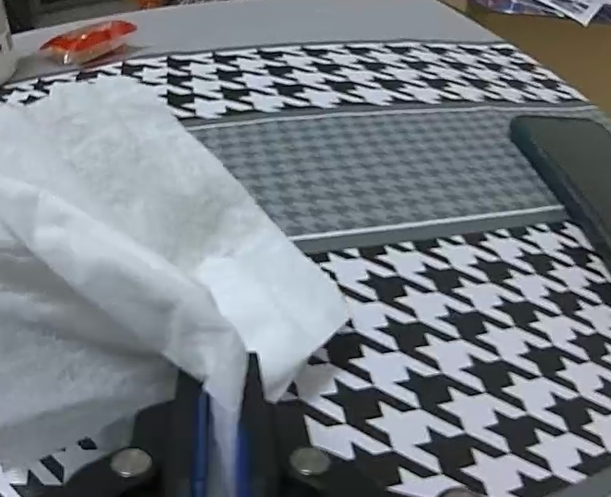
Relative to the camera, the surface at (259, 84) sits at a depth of 31.5 cm.
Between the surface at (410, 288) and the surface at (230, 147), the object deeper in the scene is the surface at (230, 147).
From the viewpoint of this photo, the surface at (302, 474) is 7.6 cm away.
